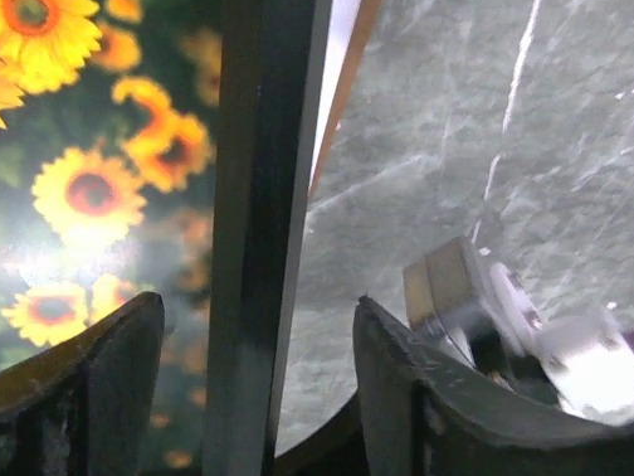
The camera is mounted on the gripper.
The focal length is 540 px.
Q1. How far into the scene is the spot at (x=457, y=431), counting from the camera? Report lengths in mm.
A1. From the viewpoint of this photo, the spot at (x=457, y=431) is 71 mm away.

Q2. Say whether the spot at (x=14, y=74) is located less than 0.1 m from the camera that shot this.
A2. no

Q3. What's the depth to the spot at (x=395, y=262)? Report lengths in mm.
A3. The spot at (x=395, y=262) sits 347 mm from the camera.

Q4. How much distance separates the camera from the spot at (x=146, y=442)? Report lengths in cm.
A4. The spot at (x=146, y=442) appears at a camera distance of 36 cm.

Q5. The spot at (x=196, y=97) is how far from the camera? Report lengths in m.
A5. In camera coordinates, the spot at (x=196, y=97) has a depth of 0.29 m.

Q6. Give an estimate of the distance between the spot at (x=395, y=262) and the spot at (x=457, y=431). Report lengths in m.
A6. In the real scene, the spot at (x=395, y=262) and the spot at (x=457, y=431) are separated by 0.28 m, point to point.

